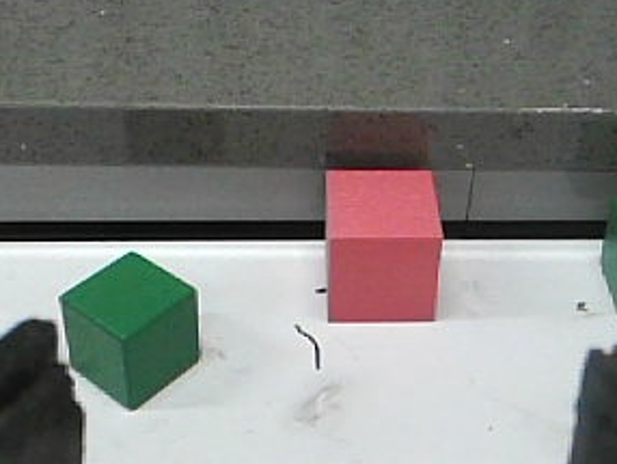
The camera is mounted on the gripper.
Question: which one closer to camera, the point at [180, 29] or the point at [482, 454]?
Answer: The point at [482, 454] sits closer.

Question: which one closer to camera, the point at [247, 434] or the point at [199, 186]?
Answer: The point at [247, 434] sits closer.

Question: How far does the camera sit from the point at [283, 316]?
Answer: Approximately 58.2 cm.

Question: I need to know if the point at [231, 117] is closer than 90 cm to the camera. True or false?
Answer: true

